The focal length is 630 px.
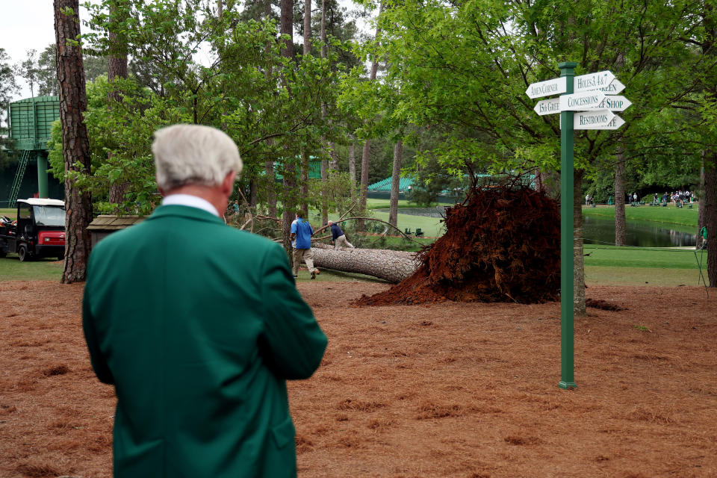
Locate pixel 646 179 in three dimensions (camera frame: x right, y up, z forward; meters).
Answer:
(16.83, 3.47, 36.69)

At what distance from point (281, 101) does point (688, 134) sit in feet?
22.6

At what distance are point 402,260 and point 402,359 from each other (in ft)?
28.9

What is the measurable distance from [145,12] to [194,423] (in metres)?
10.1

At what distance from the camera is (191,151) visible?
1.95m

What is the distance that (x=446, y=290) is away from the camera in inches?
477

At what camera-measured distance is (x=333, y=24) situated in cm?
3691

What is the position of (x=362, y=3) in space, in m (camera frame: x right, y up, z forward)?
(0.07, 3.88, 10.33)

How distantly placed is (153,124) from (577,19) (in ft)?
23.2

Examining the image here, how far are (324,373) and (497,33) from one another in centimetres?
542

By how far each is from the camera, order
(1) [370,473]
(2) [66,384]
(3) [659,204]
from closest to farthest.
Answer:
(1) [370,473] < (2) [66,384] < (3) [659,204]

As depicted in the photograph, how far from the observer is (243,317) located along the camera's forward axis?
6.20 feet

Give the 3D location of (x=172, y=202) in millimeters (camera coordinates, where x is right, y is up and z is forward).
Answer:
(-582, 113, 1960)

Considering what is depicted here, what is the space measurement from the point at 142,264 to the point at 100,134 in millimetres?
10732

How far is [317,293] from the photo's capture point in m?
14.2

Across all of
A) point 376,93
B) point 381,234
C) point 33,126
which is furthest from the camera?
point 33,126

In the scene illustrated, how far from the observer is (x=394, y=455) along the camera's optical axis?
4.52 meters

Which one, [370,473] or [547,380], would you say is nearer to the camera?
[370,473]

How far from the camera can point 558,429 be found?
16.5 ft

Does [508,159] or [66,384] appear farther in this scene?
[508,159]

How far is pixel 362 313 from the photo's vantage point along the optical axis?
1083 cm

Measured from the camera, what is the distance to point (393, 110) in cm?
983

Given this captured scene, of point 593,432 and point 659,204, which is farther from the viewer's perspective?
point 659,204
